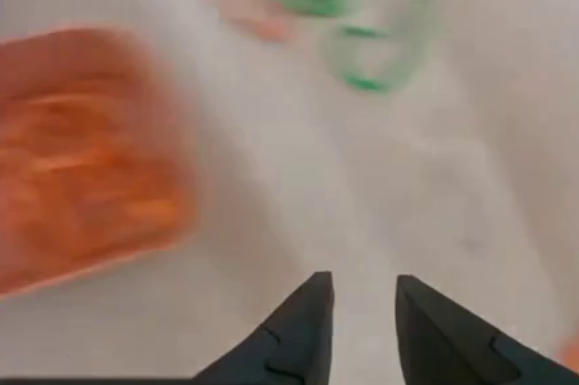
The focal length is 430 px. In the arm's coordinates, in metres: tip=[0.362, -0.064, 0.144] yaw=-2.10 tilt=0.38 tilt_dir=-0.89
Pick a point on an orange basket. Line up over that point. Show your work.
Orange basket: at (49, 189)
Spot straight below the gripper: (309, 245)
Error right in the picture ≈ -0.141 m
Error up in the picture ≈ 0.032 m
Picture right, in the arm's axes = (cos(yaw), sin(yaw)) = (cos(-2.10), sin(-2.10)) = (-0.505, -0.863)
Picture up, in the arm's axes = (-sin(yaw), cos(yaw)) = (0.863, -0.505)
Move = error right × picture right + error up × picture up = -0.141 × (-0.505, -0.863) + 0.032 × (0.863, -0.505) = (0.099, 0.106) m
Goal = tip + move = (0.362, -0.064) + (0.099, 0.106) = (0.461, 0.042) m
Distance to move = √(0.099² + 0.106²) = 0.145 m
Lined up before the move (within 0.02 m)? 0.145 ≥ 0.02, so no
